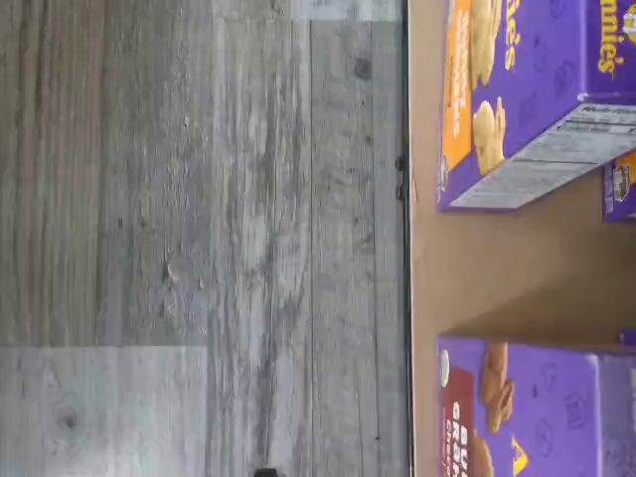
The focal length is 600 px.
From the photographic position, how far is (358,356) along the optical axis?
17.13 inches

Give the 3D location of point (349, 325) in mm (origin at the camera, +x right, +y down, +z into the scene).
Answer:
(17, 55, 434)

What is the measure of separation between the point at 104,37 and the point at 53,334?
0.731 ft

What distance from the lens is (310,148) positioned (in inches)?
17.39

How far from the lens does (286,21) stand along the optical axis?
454 millimetres

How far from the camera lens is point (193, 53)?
450mm

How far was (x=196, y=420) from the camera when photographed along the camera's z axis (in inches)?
16.95

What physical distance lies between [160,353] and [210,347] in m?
0.04

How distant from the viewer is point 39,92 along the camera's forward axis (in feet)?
1.47

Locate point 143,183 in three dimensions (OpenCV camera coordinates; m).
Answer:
(-0.134, -0.048, 0.439)

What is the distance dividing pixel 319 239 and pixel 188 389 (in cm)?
14.3

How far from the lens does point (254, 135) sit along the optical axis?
44.2 cm

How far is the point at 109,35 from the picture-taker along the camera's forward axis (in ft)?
1.48

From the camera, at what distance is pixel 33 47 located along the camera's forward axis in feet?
1.48

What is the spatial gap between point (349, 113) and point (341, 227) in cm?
8.5

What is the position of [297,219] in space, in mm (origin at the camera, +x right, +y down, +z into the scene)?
(-21, -22, 437)

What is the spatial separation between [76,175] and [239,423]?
21.6 cm

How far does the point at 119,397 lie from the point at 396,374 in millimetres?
199
